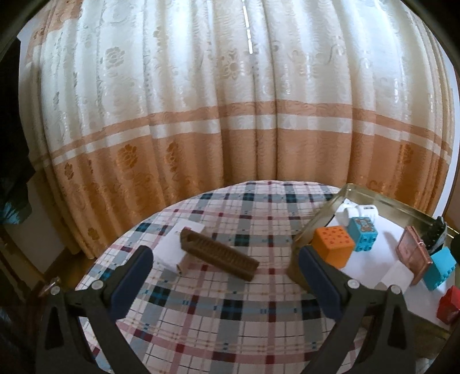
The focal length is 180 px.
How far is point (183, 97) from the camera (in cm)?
42.7
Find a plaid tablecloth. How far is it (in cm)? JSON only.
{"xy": [218, 311], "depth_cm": 15.4}
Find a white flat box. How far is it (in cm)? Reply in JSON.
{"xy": [178, 244], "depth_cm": 20.8}
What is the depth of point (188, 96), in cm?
42.1
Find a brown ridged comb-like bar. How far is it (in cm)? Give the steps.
Position in the image: (220, 253)
Edge pixels: (212, 265), (222, 243)
Span in pixels = √((222 - 212)² + (265 - 243)²) = 24 px
True span ≈ 2.8 cm
Depth = focal length · true span / span in pixels = 180 · 2.8 / 24 = 21.0 cm
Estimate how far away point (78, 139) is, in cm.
52.0
